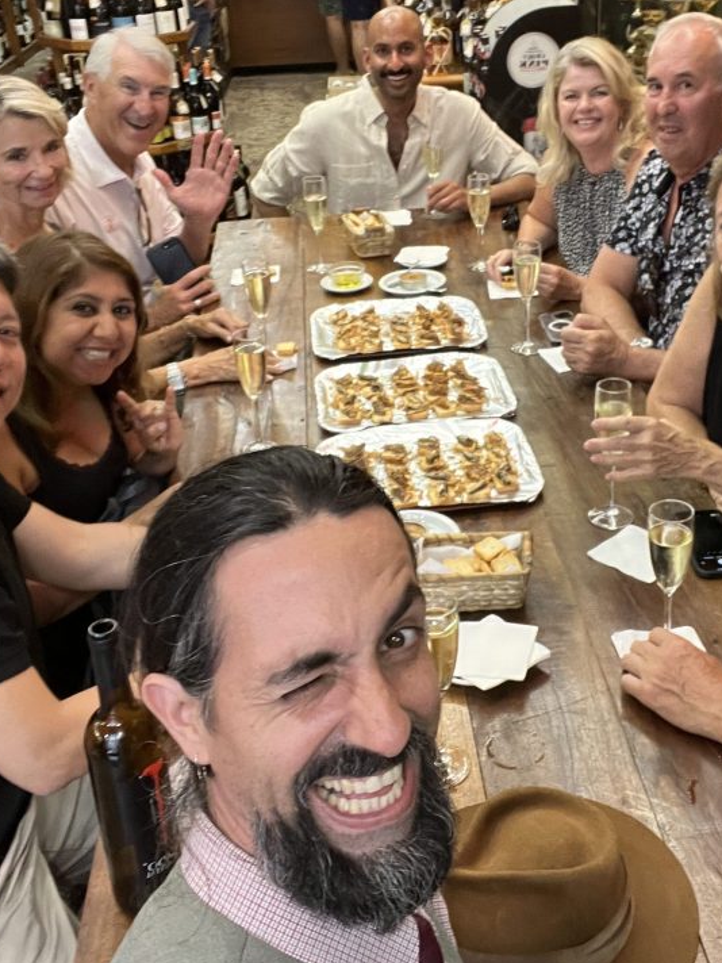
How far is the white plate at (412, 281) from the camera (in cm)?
306.4
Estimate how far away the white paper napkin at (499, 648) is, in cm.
160.8
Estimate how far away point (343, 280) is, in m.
3.06
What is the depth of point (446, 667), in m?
1.42
